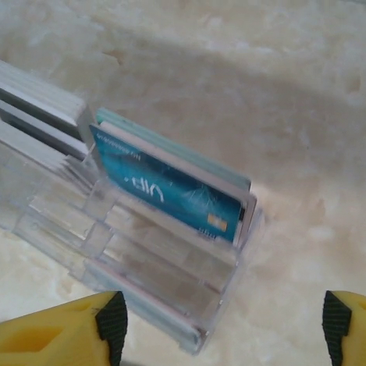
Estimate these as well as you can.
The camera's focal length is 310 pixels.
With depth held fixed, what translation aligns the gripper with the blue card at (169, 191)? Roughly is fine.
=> Left 28 mm and up 4 mm.
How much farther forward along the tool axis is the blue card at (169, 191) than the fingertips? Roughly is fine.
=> Around 72 mm.
